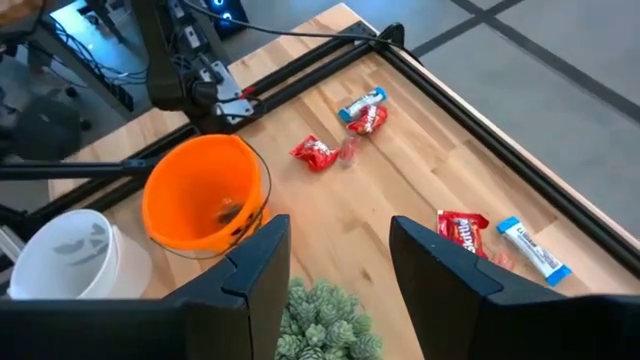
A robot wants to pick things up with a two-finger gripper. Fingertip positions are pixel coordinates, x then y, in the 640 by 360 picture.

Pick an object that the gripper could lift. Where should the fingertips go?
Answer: [[297, 143], [334, 166]]

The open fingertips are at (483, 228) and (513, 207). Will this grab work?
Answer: No

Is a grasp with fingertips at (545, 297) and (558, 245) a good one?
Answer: Yes

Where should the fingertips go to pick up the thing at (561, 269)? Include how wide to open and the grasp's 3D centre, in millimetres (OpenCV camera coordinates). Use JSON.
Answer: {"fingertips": [[515, 259], [543, 239]], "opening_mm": 49, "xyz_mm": [284, 97, 434]}

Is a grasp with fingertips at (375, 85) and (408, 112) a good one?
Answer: No

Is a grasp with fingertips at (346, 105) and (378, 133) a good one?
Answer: Yes

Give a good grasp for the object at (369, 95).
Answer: [[346, 134], [388, 109]]

